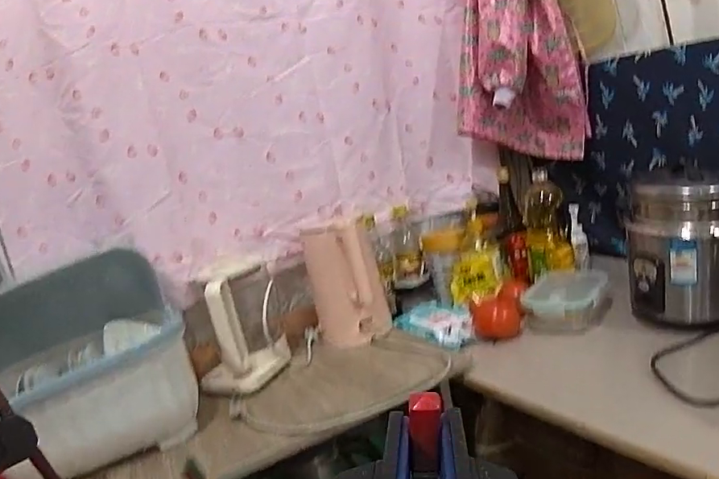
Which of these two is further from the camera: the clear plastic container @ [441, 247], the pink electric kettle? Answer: the clear plastic container
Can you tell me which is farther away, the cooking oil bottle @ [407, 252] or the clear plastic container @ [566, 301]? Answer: the cooking oil bottle
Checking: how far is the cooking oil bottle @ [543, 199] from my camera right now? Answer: approximately 106.8 centimeters
